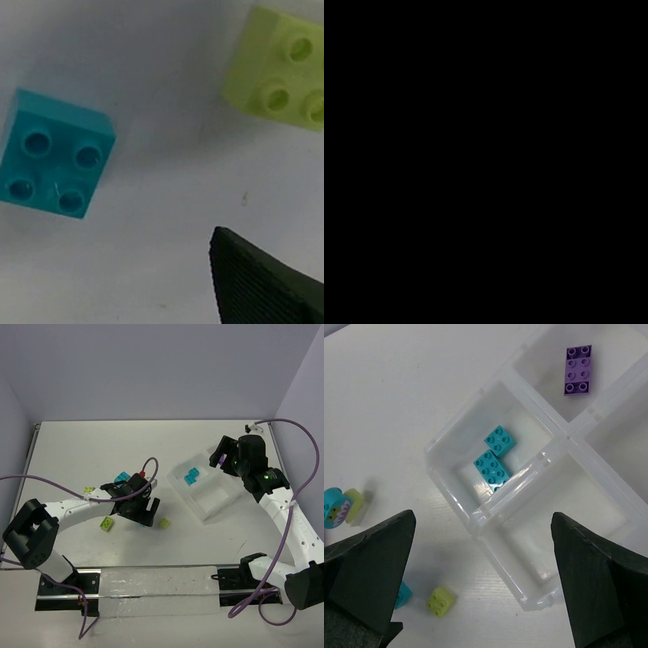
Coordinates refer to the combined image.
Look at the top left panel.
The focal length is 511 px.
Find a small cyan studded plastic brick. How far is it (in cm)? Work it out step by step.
Pixel: (54, 155)
Opposite edges: (42, 209), (68, 103)
Span in pixels = √((68 - 42)² + (209 - 103)²) = 109 px
Real span ≈ 3.5 cm
Depth = focal length · real span / span in pixels = 511 · 3.5 / 109 = 16.4 cm
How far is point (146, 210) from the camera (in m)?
0.191
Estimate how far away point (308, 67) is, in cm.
15.4
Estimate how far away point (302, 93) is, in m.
0.158
